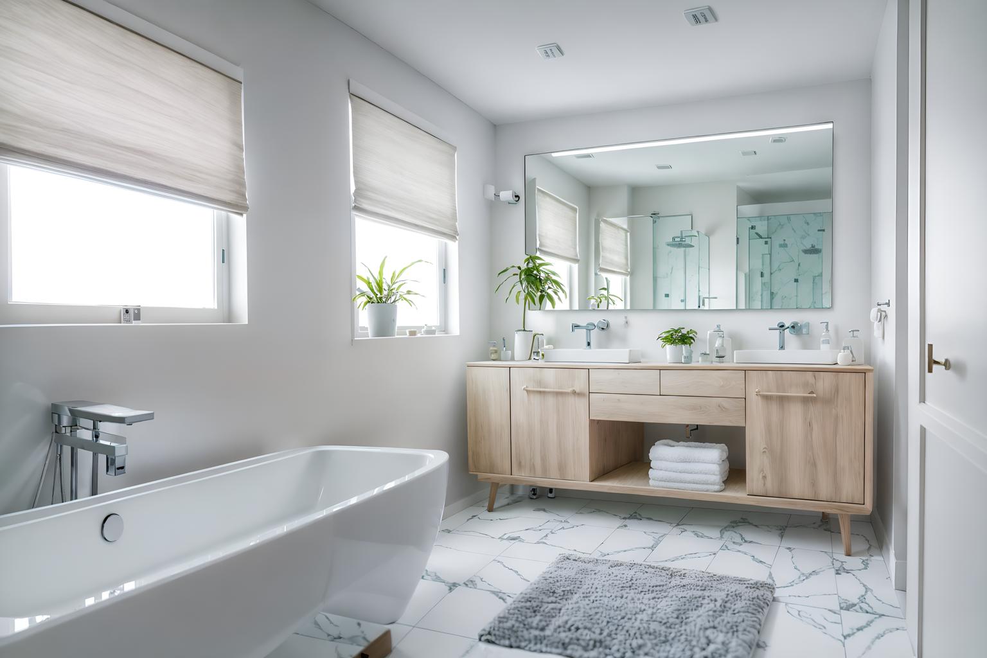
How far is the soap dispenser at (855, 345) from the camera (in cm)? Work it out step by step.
Edges: (850, 330), (860, 364)
True size ~ 18.3 cm
Size in pixels = sqrt((860 - 850)**2 + (364 - 330)**2) = 35 px
Focal length ~ 680 px
Distance from the camera = focal length * true size / size in pixels = 680 * 18.3 / 35 = 355.5 cm
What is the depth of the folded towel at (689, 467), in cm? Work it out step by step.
Edges: (650, 467), (729, 467)
True size ~ 38.6 cm
Size in pixels = 729 - 650 = 79 px
Distance from the camera = focal length * true size / size in pixels = 680 * 38.6 / 79 = 332.3 cm
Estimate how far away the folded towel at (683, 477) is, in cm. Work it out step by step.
Edges: (648, 474), (725, 479)
True size ~ 38.4 cm
Size in pixels = sqrt((725 - 648)**2 + (479 - 474)**2) = 77 px
Distance from the camera = focal length * true size / size in pixels = 680 * 38.4 / 77 = 339.1 cm
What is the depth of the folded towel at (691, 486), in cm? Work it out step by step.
Edges: (649, 484), (724, 488)
True size ~ 37.3 cm
Size in pixels = sqrt((724 - 649)**2 + (488 - 484)**2) = 75 px
Distance from the camera = focal length * true size / size in pixels = 680 * 37.3 / 75 = 338.2 cm
